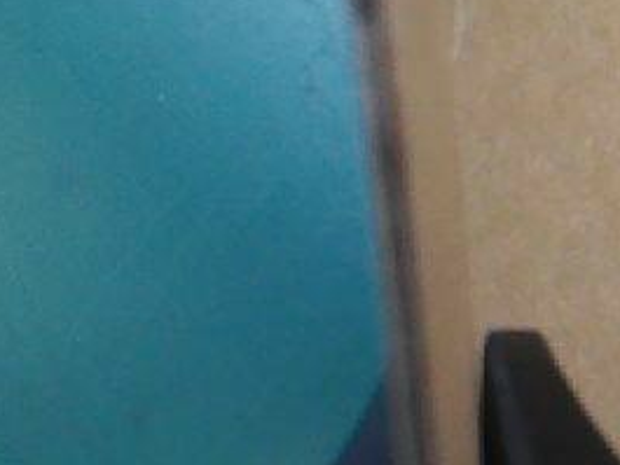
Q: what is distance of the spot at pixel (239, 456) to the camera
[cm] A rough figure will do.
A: 35cm
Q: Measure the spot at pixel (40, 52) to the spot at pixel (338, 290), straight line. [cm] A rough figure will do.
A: 12cm
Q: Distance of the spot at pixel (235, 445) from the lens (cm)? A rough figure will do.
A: 35cm
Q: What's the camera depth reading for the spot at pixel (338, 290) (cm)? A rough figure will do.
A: 34cm
